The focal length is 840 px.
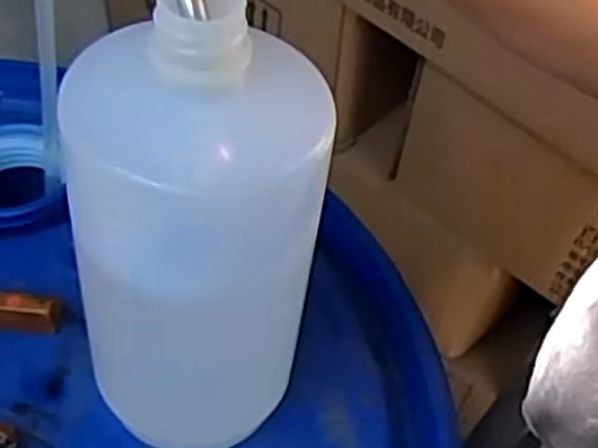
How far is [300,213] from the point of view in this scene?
0.271m

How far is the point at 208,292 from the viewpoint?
0.278 meters

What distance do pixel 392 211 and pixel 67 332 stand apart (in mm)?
738

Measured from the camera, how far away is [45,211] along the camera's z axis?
1.591 feet

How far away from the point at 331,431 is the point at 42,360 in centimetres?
14.4

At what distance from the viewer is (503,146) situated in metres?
1.102

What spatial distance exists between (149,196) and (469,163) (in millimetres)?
904

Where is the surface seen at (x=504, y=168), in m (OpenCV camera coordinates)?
(0.263, -0.069, 1.097)

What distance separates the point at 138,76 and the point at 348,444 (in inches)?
8.17

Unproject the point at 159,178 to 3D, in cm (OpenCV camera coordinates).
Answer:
(-4.1, -1.3, 25.0)

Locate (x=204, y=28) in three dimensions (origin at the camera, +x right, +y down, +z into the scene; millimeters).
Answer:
(-27, -54, 245)

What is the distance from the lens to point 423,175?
1124 millimetres

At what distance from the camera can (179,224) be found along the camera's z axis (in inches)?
10.07

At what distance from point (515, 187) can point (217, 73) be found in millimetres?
879

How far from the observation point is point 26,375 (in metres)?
0.394

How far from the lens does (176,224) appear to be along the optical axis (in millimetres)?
256

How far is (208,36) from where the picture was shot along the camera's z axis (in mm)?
247

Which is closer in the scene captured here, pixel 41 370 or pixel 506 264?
pixel 41 370

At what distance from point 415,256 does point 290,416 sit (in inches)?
28.20
